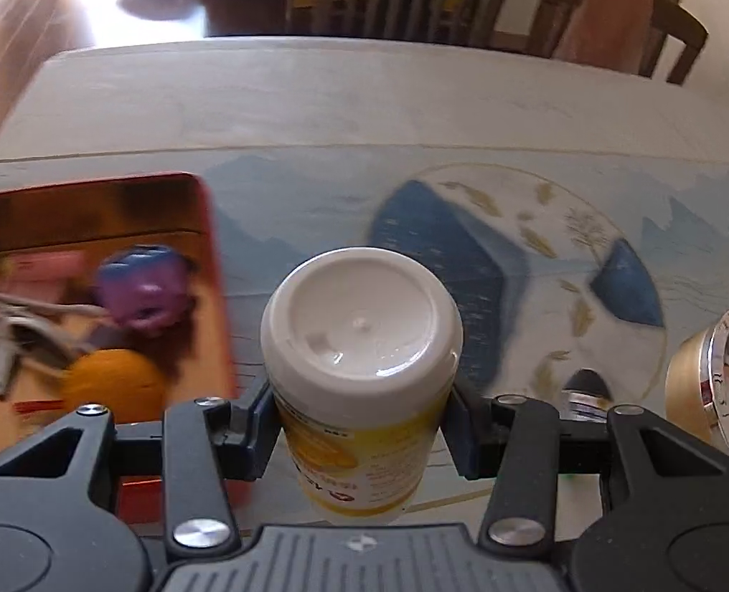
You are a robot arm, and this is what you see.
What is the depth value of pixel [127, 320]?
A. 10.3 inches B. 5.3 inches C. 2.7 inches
A

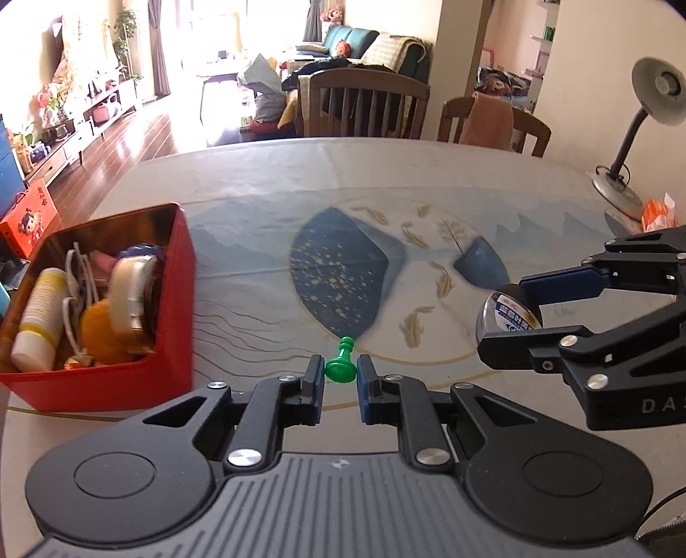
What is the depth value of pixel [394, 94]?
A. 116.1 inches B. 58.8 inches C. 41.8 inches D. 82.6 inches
C

